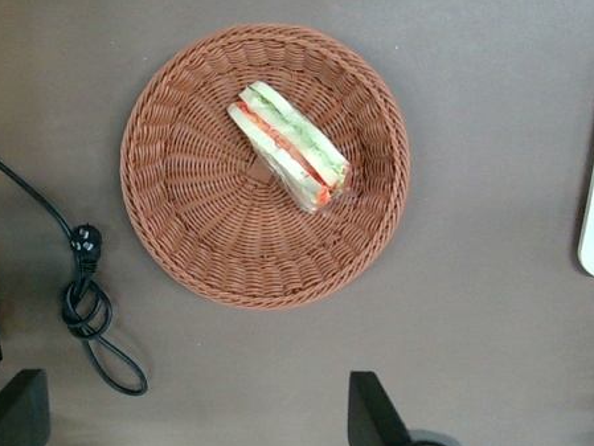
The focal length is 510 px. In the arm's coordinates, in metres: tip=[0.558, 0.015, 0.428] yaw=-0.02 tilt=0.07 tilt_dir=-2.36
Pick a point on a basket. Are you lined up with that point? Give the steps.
Basket: pixel (196, 246)
Where the gripper would land: (245, 181)
Error right in the image ≈ -0.056 m
Error up in the image ≈ -0.074 m
Image right, in the arm's axes = (cos(yaw), sin(yaw)) = (cos(-0.02), sin(-0.02)) = (1.000, -0.020)
Image up, in the arm's axes = (-sin(yaw), cos(yaw)) = (0.020, 1.000)
Move = error right · image right + error up · image up = -0.056 · (1.000, -0.020) + (-0.074) · (0.020, 1.000) = (-0.057, -0.073) m
Goal = tip + move = (0.558, 0.015) + (-0.057, -0.073) = (0.501, -0.058) m
Length of the move = √((-0.057)² + (-0.073)²) = 0.093 m
Lined up (within 0.02 m)? 0.093 ≥ 0.02, so no
